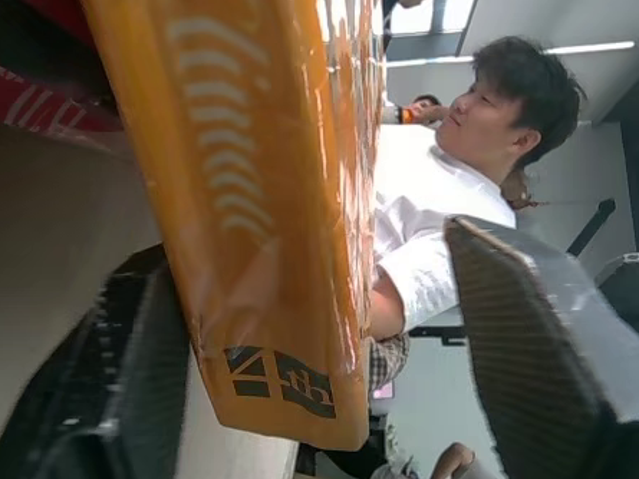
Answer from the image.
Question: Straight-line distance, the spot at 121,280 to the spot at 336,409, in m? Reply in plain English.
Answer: That's roughly 0.044 metres.

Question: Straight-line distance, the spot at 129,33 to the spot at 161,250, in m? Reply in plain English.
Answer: That's roughly 0.036 metres.

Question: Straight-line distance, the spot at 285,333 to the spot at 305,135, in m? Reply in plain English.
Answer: That's roughly 0.034 metres.

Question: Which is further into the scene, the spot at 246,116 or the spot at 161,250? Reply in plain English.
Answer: The spot at 161,250 lies farther out.

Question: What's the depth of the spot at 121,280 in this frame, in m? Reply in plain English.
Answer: The depth is 0.076 metres.

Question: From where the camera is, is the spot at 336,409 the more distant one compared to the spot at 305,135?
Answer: Yes.

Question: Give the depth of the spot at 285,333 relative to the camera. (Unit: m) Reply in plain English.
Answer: It's roughly 0.085 metres from the lens.

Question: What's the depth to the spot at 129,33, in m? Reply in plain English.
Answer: Close to 0.058 metres.

